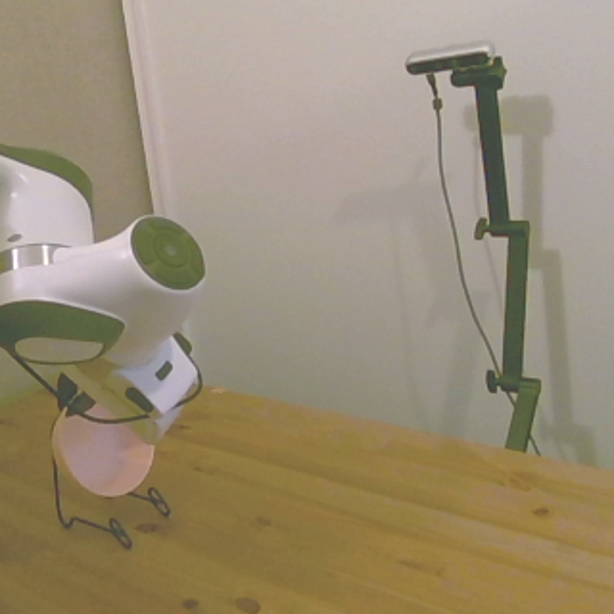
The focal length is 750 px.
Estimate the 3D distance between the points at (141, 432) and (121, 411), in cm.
3.0
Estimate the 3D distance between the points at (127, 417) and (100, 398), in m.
0.04
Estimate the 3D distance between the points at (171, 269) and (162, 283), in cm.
1.5
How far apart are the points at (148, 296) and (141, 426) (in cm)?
22.3
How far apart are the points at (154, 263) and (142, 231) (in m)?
0.03
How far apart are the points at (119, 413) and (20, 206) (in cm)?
26.1
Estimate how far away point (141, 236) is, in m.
0.59
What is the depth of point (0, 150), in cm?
61.2
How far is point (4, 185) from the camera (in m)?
0.61
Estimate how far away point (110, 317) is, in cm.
59.6
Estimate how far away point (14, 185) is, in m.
0.61
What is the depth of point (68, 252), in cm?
58.7
